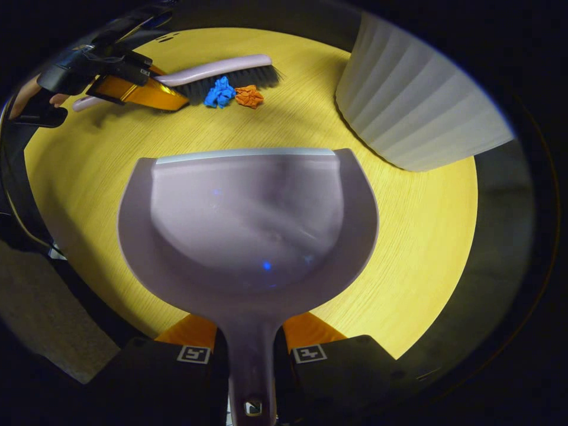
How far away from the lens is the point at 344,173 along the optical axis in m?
0.17

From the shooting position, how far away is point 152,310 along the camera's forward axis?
156 mm

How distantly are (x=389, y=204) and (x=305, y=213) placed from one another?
0.12m

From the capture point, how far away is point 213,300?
115 mm

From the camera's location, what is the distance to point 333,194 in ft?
0.58

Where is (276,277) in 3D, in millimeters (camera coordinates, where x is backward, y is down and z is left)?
(-151, 62, 5)

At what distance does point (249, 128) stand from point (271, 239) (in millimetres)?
148

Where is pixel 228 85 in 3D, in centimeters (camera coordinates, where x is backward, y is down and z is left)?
(-18.0, -18.4, 5.9)

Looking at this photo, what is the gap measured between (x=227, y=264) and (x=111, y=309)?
208 millimetres

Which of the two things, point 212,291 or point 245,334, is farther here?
point 212,291

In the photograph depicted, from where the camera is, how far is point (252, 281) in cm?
14.8

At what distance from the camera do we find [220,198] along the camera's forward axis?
0.540 ft

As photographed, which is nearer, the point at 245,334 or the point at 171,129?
the point at 245,334

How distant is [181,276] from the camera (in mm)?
131

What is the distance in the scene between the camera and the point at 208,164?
163 mm

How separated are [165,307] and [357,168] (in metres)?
0.26
